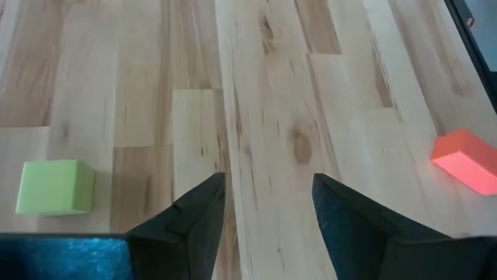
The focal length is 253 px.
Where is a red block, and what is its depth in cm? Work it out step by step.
Location: (466, 159)
Endpoints: (458, 179), (484, 140)
Apparent span = sqrt((484 - 458)^2 + (179 - 140)^2) = 47 px
Physical span: about 4.1 cm
Distance from the camera = focal length * physical span / apparent span = 253 * 4.1 / 47 = 22.1 cm
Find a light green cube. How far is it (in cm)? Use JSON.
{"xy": [54, 187], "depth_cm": 14.6}
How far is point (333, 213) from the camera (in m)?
0.087
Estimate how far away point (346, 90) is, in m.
0.251
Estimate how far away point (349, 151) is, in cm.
22.8
